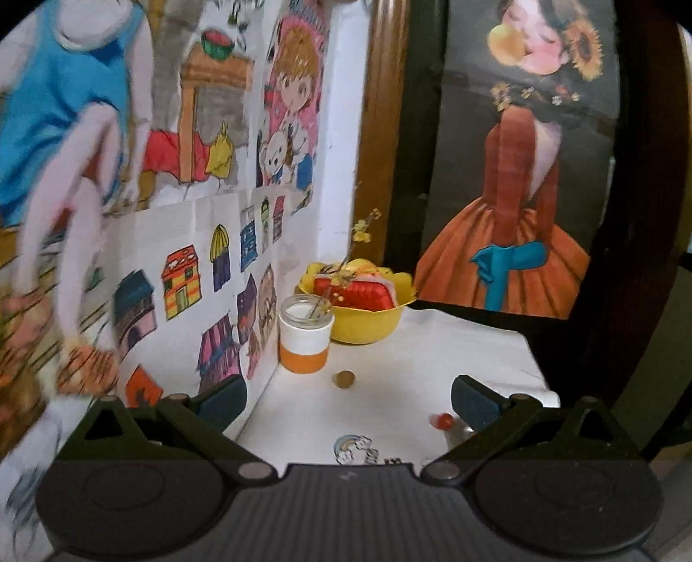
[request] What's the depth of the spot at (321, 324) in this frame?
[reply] 0.470 m
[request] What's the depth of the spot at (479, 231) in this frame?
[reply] 0.857 m
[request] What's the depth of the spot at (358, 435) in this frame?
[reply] 0.401 m
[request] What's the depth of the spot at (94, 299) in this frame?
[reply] 0.137 m
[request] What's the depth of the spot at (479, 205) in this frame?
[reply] 0.825 m
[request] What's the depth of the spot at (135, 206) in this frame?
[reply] 0.157 m
